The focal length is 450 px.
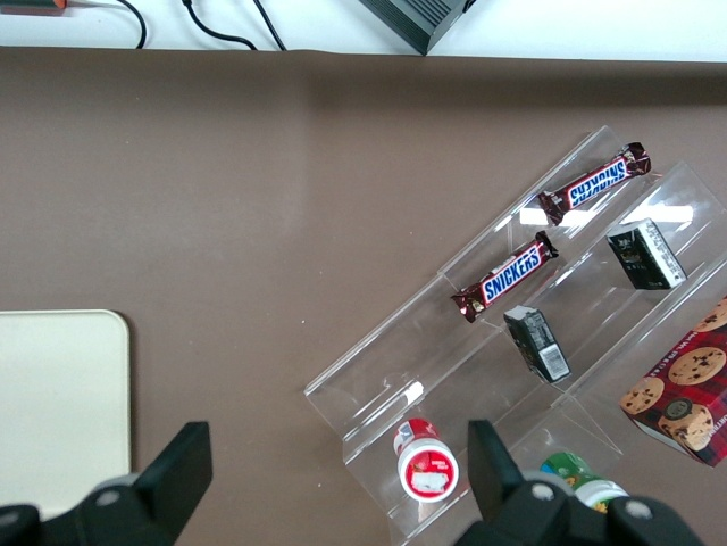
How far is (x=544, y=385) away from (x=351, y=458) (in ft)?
0.88

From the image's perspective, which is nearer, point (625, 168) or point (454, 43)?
point (625, 168)

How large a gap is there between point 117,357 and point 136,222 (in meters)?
0.18

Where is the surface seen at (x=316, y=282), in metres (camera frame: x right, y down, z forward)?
(-0.072, 0.017, 0.598)

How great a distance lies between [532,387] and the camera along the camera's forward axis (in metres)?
0.59

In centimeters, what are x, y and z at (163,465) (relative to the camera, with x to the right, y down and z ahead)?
(-5.2, 4.9, 11.3)

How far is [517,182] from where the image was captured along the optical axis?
61.2 centimetres

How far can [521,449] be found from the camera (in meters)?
0.54

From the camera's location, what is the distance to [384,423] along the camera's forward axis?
0.57 meters

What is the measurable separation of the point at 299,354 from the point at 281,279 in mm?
102

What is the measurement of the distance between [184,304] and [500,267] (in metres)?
0.40

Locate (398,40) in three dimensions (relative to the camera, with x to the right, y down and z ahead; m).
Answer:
(0.037, -0.309, 0.611)

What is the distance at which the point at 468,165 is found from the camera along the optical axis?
61.0 centimetres

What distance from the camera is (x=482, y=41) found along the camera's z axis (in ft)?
2.03

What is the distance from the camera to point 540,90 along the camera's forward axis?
62.1cm

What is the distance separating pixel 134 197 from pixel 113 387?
24.8 cm

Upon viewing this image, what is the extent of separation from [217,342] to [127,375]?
12.1 cm

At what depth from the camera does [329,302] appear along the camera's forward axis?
599mm

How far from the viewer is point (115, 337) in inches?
23.06
